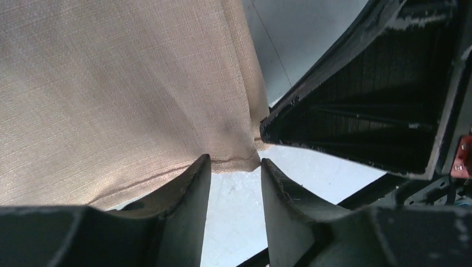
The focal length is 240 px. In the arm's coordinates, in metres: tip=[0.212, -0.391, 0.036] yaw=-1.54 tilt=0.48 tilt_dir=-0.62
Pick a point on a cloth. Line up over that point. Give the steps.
Cloth: pixel (133, 90)
Where the gripper would land: (229, 152)
Offset right in the picture ≈ -0.052 m
Offset up in the picture ≈ 0.047 m
Picture right, in the arm's axes = (cos(yaw), sin(yaw)) = (cos(-1.54), sin(-1.54)) = (0.031, -1.000)
Picture up, in the arm's axes = (-sin(yaw), cos(yaw)) = (1.000, 0.031)
Move = offset right * picture right + offset up * picture up = -0.052 * (0.031, -1.000) + 0.047 * (1.000, 0.031) = (0.045, 0.053) m
New position = tip + move = (0.212, -0.391) + (0.045, 0.053) = (0.257, -0.338) m
Length of the move = sqrt(0.045^2 + 0.053^2) = 0.070 m
Lined up before moving (within 0.02 m)? 0.070 >= 0.02, so no
